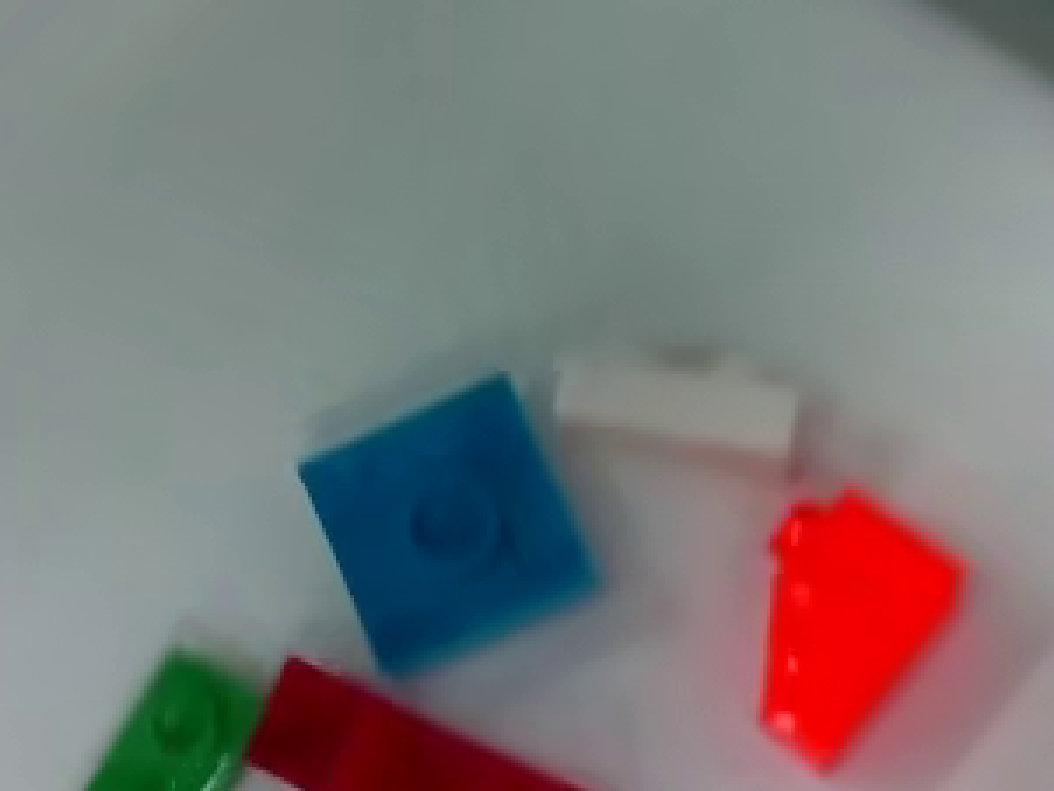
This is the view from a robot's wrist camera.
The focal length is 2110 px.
[request] If you cut the photo in half but wanted to keep the bright red wedge, which half would you keep, left or right?
[reply] right
[request] If the photo were a map with north at the top, would the dark red bar be north of the bright red wedge?
[reply] no
[request] If this photo were flipped left to right, would the dark red bar appear to the left or right of the bright red wedge?
[reply] right
